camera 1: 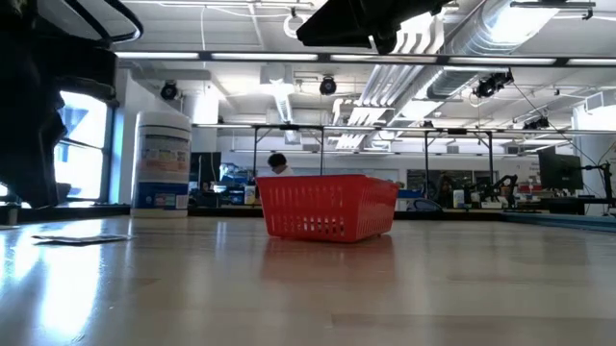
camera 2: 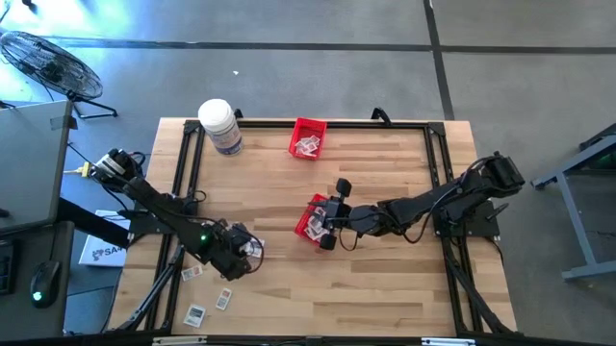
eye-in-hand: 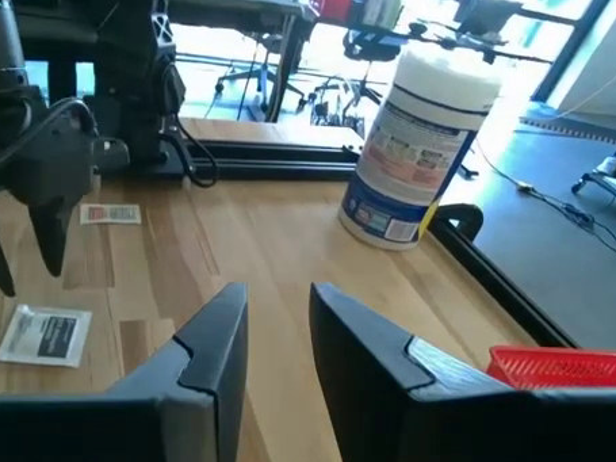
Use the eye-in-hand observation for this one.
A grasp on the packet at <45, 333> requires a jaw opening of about 2.4 inches.
